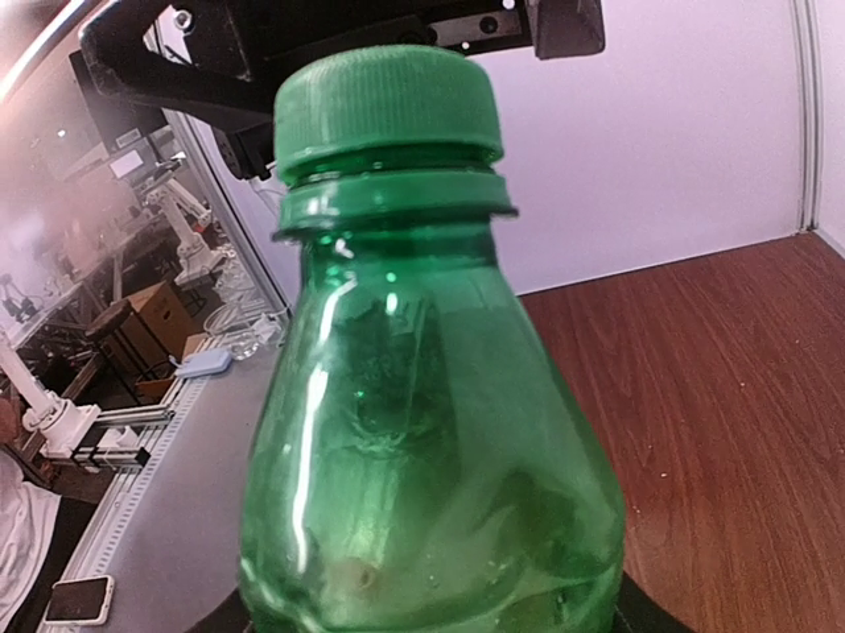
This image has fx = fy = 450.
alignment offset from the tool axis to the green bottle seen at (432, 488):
left: 0.1cm, up: 4.8cm
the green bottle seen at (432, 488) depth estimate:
5.1cm
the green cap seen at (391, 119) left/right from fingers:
left: 0.7cm
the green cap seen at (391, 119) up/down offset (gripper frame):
up: 8.8cm
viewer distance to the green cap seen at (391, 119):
5.6cm
